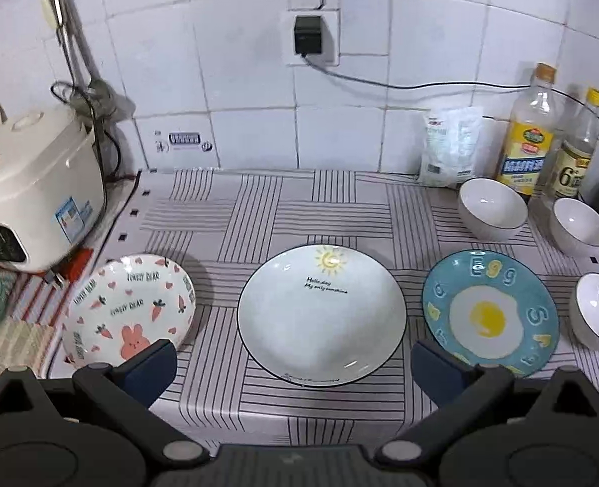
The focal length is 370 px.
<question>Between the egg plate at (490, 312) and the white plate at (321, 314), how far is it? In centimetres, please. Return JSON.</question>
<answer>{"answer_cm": 23.0}</answer>
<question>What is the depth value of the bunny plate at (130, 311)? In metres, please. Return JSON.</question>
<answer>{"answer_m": 0.473}</answer>
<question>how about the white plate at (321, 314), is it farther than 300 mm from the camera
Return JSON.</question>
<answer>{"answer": true}</answer>
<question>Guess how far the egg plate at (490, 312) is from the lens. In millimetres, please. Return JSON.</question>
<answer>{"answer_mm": 451}</answer>
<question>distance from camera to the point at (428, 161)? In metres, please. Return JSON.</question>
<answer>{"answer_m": 0.607}</answer>
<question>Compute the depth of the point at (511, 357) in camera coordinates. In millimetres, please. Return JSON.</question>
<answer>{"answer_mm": 401}</answer>
